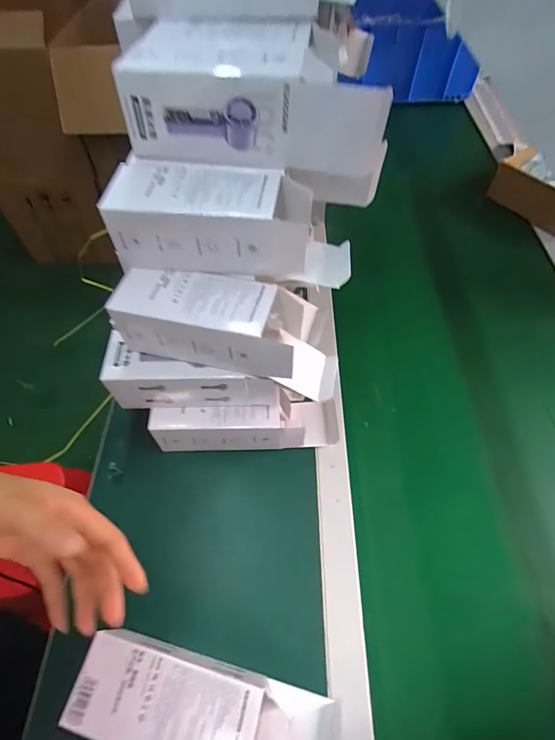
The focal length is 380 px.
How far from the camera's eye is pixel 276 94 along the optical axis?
34.2 centimetres

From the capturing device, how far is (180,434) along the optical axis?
0.466 m

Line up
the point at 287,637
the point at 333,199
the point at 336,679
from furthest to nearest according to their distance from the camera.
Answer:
the point at 287,637 → the point at 333,199 → the point at 336,679

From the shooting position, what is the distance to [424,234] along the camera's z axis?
77.8 cm

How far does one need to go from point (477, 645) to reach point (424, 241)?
0.665 m

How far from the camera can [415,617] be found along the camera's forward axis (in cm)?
52.3

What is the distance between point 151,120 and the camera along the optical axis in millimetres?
354

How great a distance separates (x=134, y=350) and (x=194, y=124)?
0.232m

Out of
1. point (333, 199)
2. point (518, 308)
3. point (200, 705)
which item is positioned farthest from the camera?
point (518, 308)

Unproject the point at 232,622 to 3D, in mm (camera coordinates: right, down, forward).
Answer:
(-67, 369, 534)

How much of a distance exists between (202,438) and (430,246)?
1.948ft

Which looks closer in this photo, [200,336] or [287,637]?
[200,336]

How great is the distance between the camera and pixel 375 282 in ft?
2.255

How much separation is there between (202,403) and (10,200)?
159.3 centimetres

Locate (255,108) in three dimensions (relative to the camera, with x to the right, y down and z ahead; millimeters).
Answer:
(-20, -224, 339)

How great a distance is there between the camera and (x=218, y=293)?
1.288 feet

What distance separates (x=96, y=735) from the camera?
29.5 centimetres

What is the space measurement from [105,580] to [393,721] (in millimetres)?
418

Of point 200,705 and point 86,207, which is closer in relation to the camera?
point 200,705

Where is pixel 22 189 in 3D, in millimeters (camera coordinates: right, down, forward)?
(-976, -683, 1434)

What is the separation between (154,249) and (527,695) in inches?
25.26

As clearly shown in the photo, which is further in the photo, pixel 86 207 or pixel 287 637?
pixel 86 207

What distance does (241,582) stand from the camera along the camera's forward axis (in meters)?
0.557
